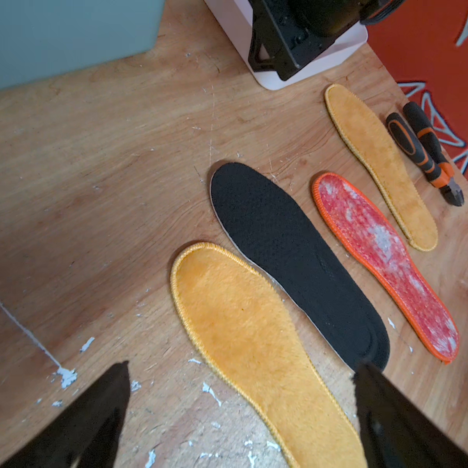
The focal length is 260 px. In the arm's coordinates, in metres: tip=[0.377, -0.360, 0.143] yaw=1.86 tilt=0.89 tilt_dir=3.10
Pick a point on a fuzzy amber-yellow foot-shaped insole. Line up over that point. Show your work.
Fuzzy amber-yellow foot-shaped insole: at (233, 314)
Going straight down, the gripper lands at: (181, 353)
Gap right in the picture ≈ 0.040 m
Gap up in the picture ≈ 0.027 m
Picture right, in the arm's axes = (cos(yaw), sin(yaw)) = (cos(1.86), sin(1.86)) = (-0.285, 0.958)
Picture up, in the arm's axes = (-sin(yaw), cos(yaw)) = (-0.958, -0.285)
Move = gap right * picture right + gap up * picture up = 0.040 * (-0.285, 0.958) + 0.027 * (-0.958, -0.285) = (-0.037, 0.031) m
Goal = tip + move = (0.377, -0.360) + (-0.037, 0.031) = (0.340, -0.329) m
Distance to move = sqrt((-0.037)^2 + 0.031^2) = 0.048 m
Already lined up (within 0.02 m)? 0.048 >= 0.02, so no
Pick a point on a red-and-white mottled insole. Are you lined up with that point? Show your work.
Red-and-white mottled insole: at (355, 220)
Going straight down, the gripper lands at: (181, 353)
Gap right in the picture ≈ 0.185 m
Gap up in the picture ≈ 0.123 m
Picture right, in the arm's axes = (cos(yaw), sin(yaw)) = (cos(1.86), sin(1.86)) = (-0.285, 0.958)
Picture up, in the arm's axes = (-sin(yaw), cos(yaw)) = (-0.958, -0.285)
Move = gap right * picture right + gap up * picture up = 0.185 * (-0.285, 0.958) + 0.123 * (-0.958, -0.285) = (-0.171, 0.142) m
Goal = tip + move = (0.377, -0.360) + (-0.171, 0.142) = (0.206, -0.218) m
Distance to move = sqrt((-0.171)^2 + 0.142^2) = 0.222 m
Lined up (within 0.02 m)? 0.222 >= 0.02, so no
